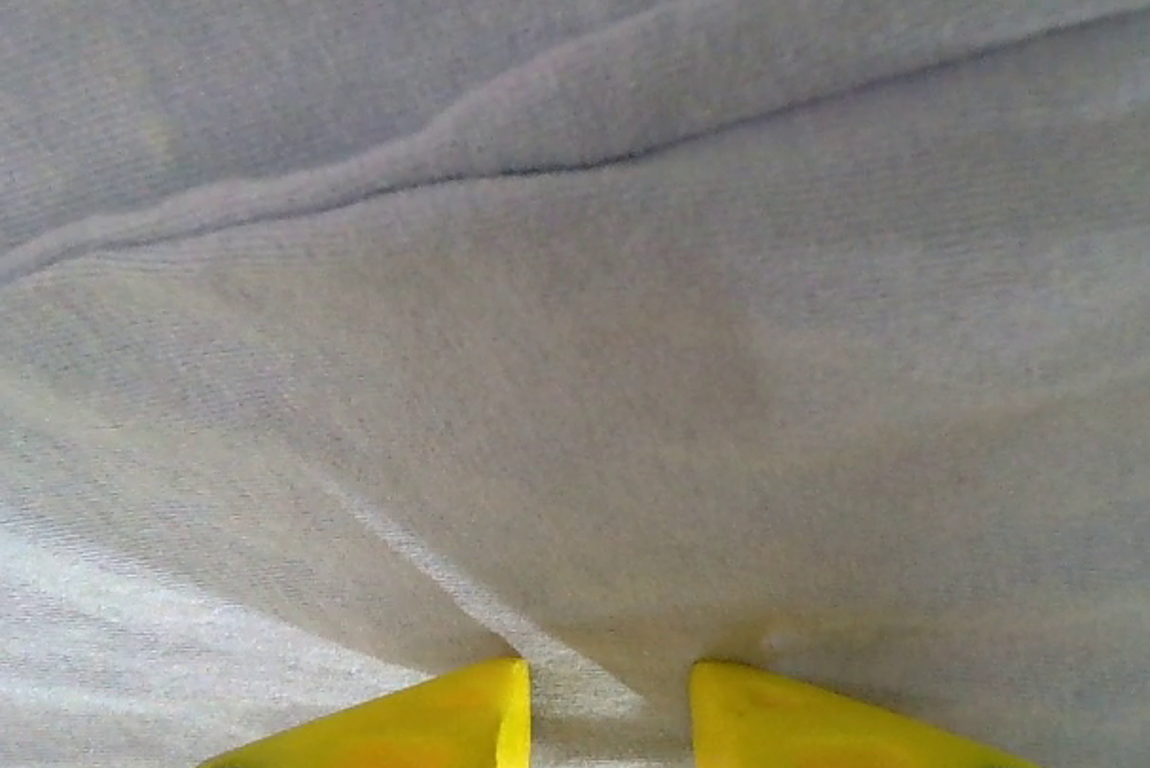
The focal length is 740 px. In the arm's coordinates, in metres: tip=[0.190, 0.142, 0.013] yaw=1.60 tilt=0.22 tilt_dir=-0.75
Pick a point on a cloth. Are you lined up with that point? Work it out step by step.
Cloth: pixel (620, 325)
Going straight down, the gripper lands at: (620, 675)
Offset right in the image ≈ -0.001 m
Offset up in the image ≈ 0.051 m
Image right, in the arm's axes = (cos(yaw), sin(yaw)) = (cos(1.60), sin(1.60)) = (-0.029, 1.000)
Image up, in the arm's axes = (-sin(yaw), cos(yaw)) = (-1.000, -0.029)
Move = offset right × image right + offset up × image up = -0.001 × (-0.029, 1.000) + 0.051 × (-1.000, -0.029) = (-0.051, -0.002) m
Target = tip + move = (0.190, 0.142) + (-0.051, -0.002) = (0.139, 0.140) m
Length of the move = √((-0.051)² + (-0.002)²) = 0.051 m
Lined up (within 0.02 m)? 0.051 ≥ 0.02, so no
